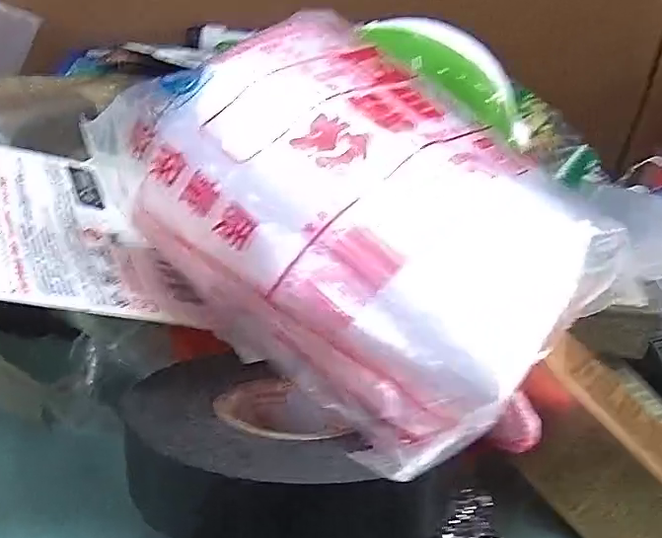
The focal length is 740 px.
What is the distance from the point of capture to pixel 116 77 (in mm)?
263

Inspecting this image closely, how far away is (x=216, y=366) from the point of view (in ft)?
0.558

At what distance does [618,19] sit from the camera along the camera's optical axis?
14.40 inches

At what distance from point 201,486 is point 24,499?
7.3 cm

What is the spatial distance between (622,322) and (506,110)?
7.5 cm

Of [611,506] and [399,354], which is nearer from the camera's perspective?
[399,354]

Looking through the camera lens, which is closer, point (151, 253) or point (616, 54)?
point (151, 253)

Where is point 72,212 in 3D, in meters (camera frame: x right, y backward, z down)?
(-0.066, -0.181, -0.016)

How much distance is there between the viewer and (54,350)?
0.668 ft

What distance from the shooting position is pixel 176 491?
5.13 inches

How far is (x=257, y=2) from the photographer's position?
348mm

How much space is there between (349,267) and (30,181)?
0.098 meters

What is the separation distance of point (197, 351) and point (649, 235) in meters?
0.129

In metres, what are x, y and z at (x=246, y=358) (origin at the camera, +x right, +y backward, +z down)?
(-0.019, -0.166, 0.020)

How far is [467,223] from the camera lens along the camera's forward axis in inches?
5.74

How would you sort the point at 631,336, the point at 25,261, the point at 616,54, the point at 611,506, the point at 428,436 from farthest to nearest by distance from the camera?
the point at 616,54 > the point at 631,336 > the point at 611,506 > the point at 25,261 > the point at 428,436

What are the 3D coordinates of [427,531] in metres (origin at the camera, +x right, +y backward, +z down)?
(0.019, -0.137, 0.051)

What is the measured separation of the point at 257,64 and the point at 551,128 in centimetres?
16.8

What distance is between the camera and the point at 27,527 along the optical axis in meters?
0.163

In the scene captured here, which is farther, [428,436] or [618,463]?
[618,463]

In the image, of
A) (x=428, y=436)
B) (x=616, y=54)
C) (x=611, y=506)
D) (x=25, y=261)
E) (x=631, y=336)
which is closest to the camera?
(x=428, y=436)

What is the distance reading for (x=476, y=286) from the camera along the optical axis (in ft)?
0.456

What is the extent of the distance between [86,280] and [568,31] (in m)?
0.306
